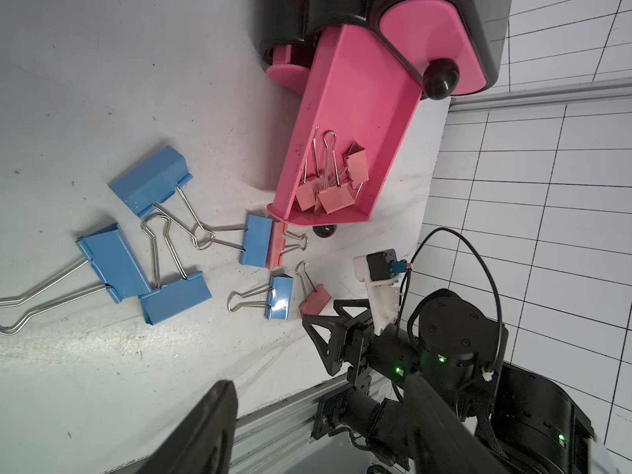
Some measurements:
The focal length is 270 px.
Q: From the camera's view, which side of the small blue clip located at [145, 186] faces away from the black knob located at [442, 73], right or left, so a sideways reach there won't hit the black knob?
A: Left
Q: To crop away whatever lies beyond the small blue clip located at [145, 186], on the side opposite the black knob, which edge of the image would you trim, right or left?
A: Left
